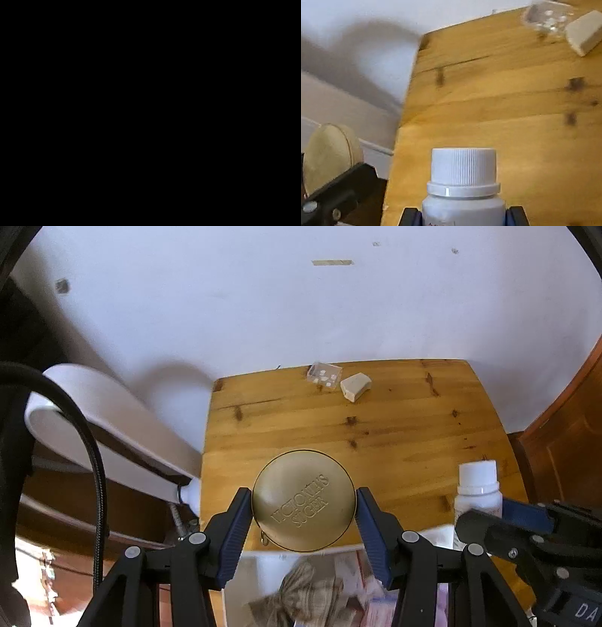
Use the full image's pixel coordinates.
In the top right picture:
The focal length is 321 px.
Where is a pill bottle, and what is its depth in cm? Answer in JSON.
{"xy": [463, 220], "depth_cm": 10.4}
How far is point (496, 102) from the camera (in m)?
0.444
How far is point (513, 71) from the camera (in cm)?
44.8
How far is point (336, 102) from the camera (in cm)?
47.8
